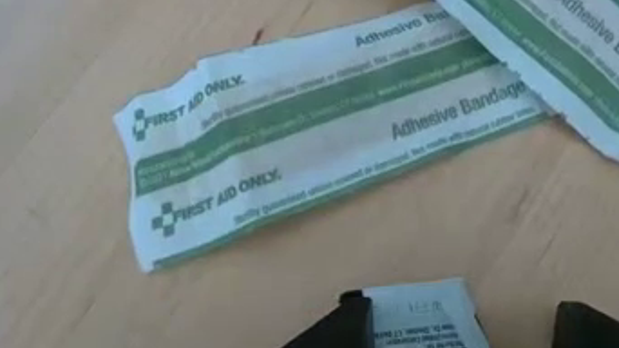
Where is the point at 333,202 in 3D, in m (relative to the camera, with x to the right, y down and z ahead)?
(0.005, 0.005, 0.113)

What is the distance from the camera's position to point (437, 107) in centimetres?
11.4

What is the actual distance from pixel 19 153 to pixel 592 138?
0.114 m

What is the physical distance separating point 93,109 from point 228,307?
50 millimetres

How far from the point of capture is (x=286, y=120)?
0.385 ft

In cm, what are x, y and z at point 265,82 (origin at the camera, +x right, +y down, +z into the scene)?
(-0.8, -1.8, 12.0)

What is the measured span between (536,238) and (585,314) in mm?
19

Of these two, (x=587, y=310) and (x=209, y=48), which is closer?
(x=587, y=310)

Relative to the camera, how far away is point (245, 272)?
0.113m

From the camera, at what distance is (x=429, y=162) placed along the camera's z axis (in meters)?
0.112

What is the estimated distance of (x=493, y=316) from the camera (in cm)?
10.2

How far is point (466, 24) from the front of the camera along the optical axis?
11.5cm

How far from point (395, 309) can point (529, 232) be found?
0.095ft

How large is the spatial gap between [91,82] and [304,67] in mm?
45

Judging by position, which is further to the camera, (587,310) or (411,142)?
(411,142)

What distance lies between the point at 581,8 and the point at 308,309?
0.080 m

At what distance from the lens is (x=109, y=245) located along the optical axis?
119mm

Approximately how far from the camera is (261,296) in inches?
4.36

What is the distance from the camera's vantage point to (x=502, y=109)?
0.112 metres

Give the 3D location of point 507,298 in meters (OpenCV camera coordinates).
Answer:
(0.036, 0.023, 0.103)

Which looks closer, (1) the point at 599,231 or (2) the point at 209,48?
(1) the point at 599,231
